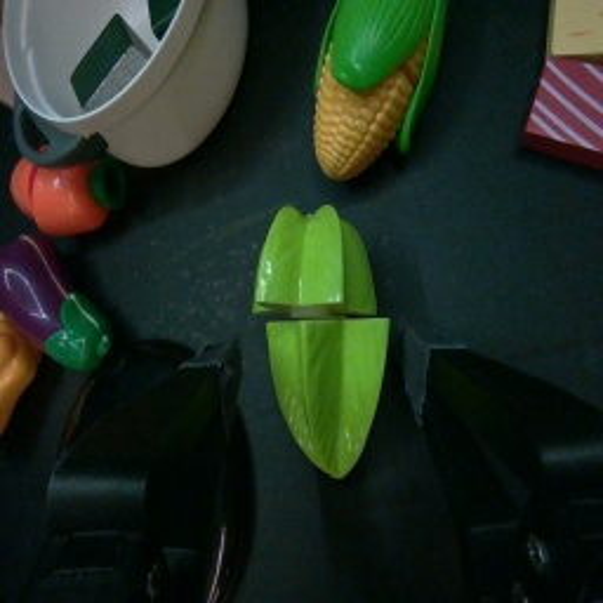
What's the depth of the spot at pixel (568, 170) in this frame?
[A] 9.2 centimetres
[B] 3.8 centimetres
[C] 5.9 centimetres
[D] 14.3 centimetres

D

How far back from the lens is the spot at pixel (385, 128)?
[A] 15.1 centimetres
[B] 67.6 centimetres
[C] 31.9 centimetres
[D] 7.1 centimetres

A

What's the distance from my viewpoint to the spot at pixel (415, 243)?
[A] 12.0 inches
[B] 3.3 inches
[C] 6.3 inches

C

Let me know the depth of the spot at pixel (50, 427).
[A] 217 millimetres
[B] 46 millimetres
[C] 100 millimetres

A

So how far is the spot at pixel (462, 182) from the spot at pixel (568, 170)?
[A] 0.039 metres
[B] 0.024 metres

A

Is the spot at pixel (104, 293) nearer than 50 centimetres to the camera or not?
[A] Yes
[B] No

A

